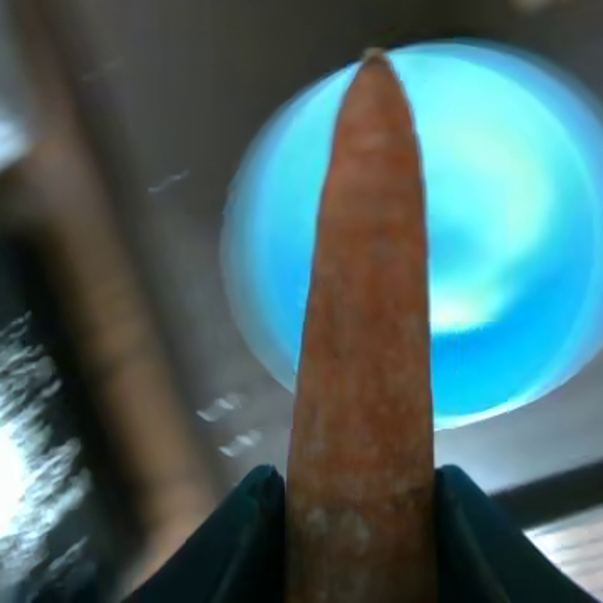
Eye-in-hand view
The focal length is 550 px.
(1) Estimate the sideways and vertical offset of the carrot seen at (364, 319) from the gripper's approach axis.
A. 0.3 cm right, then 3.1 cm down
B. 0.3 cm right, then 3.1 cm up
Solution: B.
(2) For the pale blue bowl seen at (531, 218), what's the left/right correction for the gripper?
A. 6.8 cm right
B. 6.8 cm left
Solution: A.
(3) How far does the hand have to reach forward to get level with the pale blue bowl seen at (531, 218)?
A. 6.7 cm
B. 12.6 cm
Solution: B.
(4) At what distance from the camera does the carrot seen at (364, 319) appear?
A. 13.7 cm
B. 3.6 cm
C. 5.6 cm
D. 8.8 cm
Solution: D.
